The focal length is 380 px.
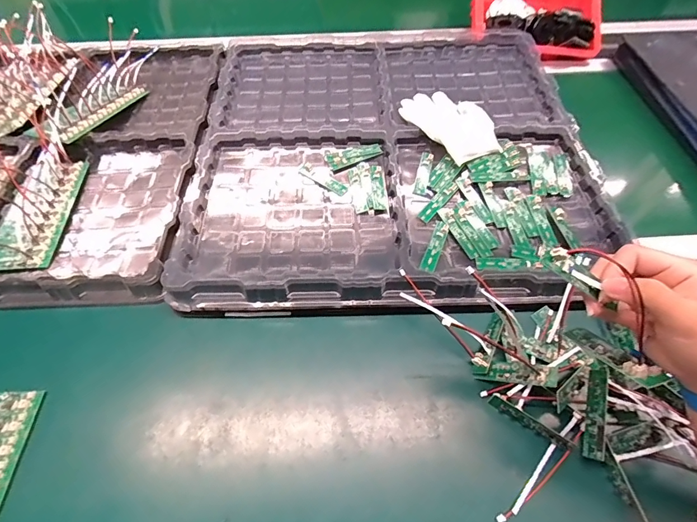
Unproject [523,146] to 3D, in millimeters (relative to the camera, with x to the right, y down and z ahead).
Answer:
(272, -178, 593)

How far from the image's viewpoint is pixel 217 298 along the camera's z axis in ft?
1.45

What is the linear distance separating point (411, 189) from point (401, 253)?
11.8 centimetres

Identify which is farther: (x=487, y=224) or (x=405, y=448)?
(x=487, y=224)

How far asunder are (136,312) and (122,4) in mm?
1177

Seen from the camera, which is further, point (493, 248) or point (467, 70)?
point (467, 70)

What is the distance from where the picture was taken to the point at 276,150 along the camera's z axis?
0.59m

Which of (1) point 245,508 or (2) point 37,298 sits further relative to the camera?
(2) point 37,298

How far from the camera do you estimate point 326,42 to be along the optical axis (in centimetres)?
71.2

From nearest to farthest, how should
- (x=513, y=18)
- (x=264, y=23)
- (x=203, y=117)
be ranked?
(x=203, y=117) < (x=513, y=18) < (x=264, y=23)

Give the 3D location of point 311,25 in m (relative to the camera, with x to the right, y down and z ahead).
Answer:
(-0.120, -0.770, 1.248)

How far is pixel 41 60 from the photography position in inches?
26.77

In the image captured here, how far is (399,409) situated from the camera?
0.41 meters

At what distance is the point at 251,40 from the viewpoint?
2.337ft

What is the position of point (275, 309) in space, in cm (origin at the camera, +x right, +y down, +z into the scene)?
(-8.6, 5.7, 45.1)

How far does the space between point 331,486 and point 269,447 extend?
0.237ft

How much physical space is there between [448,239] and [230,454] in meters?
0.35

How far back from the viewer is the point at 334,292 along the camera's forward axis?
441mm

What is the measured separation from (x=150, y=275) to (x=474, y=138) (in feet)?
1.62

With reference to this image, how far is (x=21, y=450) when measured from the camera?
1.266ft

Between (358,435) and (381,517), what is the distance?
74 mm

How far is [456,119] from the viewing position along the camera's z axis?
61.9cm

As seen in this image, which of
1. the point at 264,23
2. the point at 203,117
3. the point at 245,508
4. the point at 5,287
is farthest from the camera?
the point at 264,23
